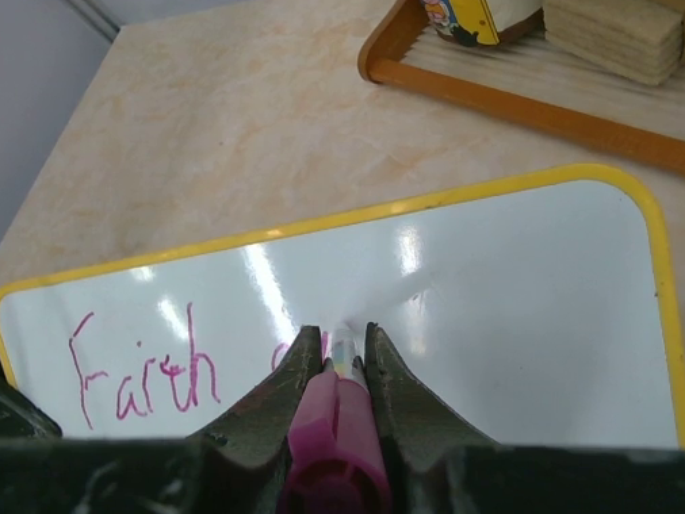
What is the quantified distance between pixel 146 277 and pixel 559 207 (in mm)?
193

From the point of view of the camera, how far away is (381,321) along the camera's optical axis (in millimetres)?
217

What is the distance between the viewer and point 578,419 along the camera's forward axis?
0.190 meters

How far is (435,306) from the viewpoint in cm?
20.6

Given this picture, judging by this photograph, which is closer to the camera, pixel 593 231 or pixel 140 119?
pixel 593 231

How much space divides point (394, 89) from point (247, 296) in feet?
1.061

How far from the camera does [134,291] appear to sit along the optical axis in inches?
10.62

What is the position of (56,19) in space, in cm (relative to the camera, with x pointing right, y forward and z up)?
(-42.3, 79.8, 35.2)

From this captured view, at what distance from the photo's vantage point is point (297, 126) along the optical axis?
0.539 m

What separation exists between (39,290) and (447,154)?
308mm

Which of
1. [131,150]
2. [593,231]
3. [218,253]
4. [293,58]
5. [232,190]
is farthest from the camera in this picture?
[131,150]

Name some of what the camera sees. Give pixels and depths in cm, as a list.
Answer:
- pink marker (332,457): 6.9 cm
- board (497,329): 19.8 cm
- writing (145,372): 27.7 cm

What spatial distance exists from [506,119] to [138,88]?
0.525 m

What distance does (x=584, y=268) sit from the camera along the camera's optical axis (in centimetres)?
18.2

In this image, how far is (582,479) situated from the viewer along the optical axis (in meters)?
0.037

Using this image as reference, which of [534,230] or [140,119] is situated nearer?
[534,230]

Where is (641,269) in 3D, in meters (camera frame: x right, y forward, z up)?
(0.101, 0.175, -0.004)

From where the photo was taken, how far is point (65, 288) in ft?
0.951
